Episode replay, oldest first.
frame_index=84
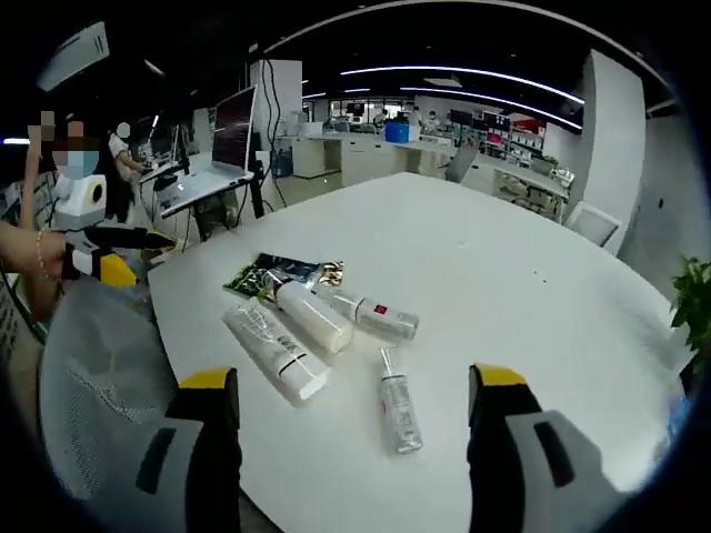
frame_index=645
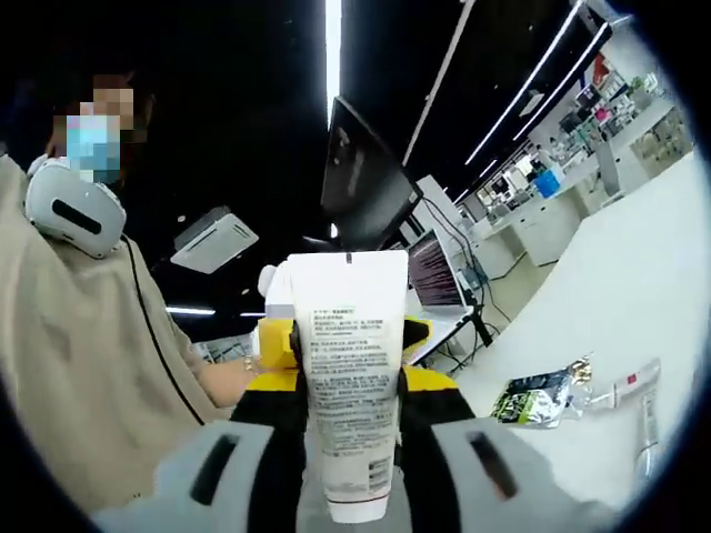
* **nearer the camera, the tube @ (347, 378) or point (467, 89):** The tube @ (347, 378).
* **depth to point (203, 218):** 88.0 inches.
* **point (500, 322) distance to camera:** 78.8 inches.
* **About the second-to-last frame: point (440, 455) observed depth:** 6.5 inches.
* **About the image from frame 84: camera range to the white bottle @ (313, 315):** 11.1 inches.
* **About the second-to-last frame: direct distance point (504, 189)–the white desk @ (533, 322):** 164.9 inches.
